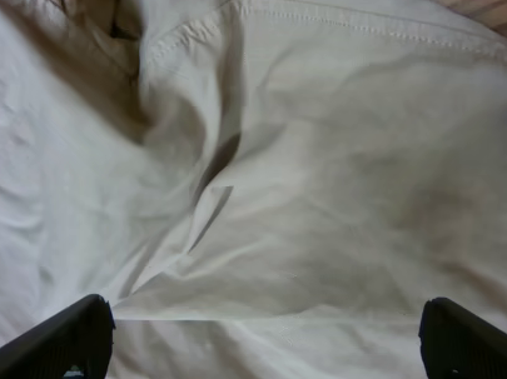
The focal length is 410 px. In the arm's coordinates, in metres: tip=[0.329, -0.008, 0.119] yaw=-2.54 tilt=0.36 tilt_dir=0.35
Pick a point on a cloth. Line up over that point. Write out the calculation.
Cloth: at (284, 164)
Going straight down, the gripper lands at: (338, 184)
Error right in the image ≈ -0.023 m
Error up in the image ≈ 0.006 m
Image right, in the arm's axes = (cos(yaw), sin(yaw)) = (cos(-2.54), sin(-2.54)) = (-0.824, -0.566)
Image up, in the arm's axes = (-sin(yaw), cos(yaw)) = (0.566, -0.824)
Move = error right × image right + error up × image up = -0.023 × (-0.824, -0.566) + 0.006 × (0.566, -0.824) = (0.022, 0.008) m
New position = tip + move = (0.329, -0.008) + (0.022, 0.008) = (0.351, 0.000) m
Length of the move = √(0.022² + 0.008²) = 0.023 m
Lined up before the move (within 0.02 m)? 0.023 ≥ 0.02, so no
